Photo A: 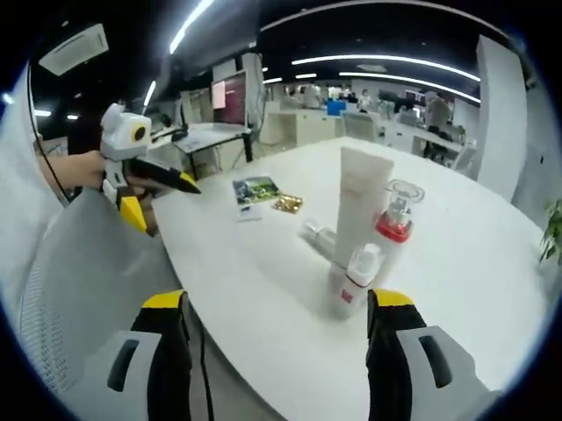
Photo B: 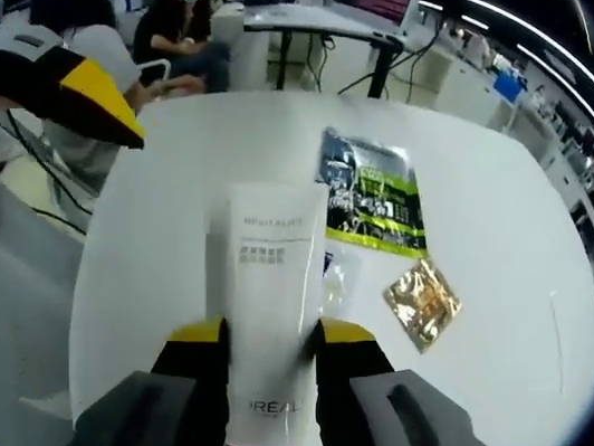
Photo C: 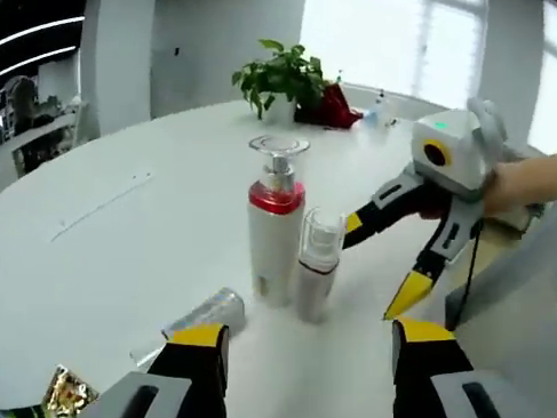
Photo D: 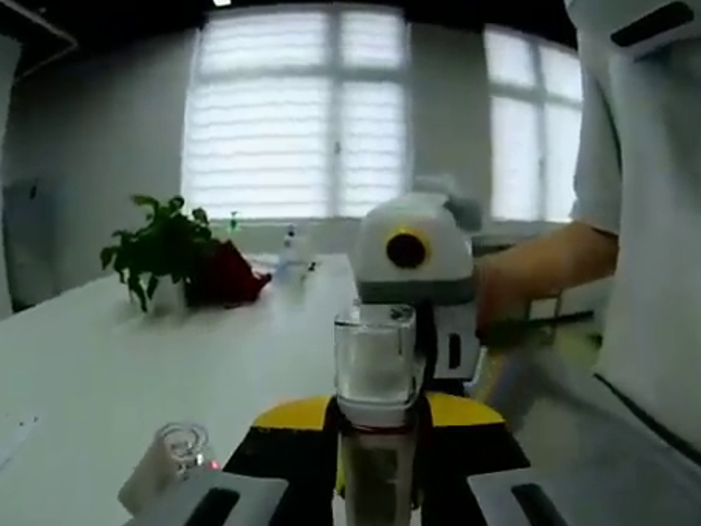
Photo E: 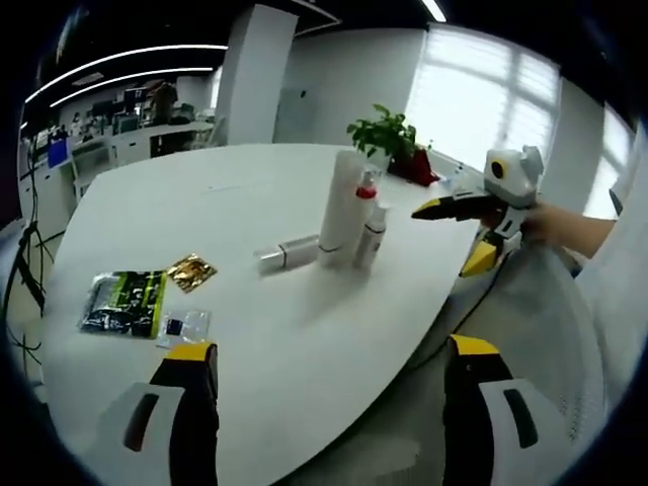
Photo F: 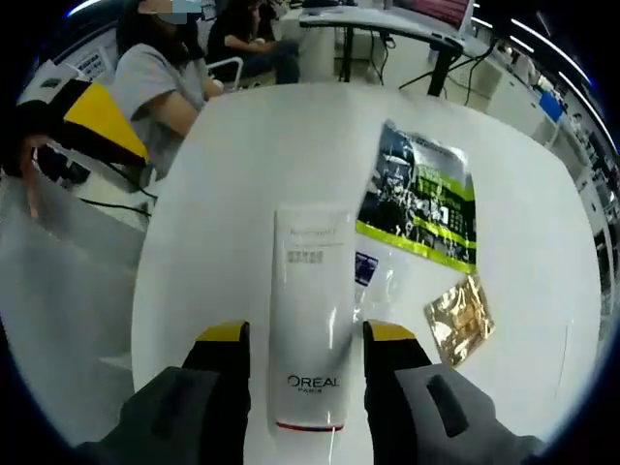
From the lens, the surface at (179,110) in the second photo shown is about 0.287 m away.
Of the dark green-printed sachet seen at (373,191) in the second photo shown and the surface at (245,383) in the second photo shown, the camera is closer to the surface at (245,383) in the second photo shown.
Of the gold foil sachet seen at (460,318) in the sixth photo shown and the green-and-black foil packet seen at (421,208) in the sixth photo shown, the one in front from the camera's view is the gold foil sachet.
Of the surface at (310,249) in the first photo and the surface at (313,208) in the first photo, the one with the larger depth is the surface at (313,208) in the first photo.
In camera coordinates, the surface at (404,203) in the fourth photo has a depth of 0.200 m.
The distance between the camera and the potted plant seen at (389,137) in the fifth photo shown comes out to 0.930 m.
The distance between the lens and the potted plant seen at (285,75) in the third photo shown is 0.792 m.
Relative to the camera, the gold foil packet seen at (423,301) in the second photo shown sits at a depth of 0.173 m.
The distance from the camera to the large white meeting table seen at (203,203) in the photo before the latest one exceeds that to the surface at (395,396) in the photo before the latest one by 0.258 m.
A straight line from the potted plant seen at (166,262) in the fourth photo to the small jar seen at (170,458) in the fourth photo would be 0.777 m long.
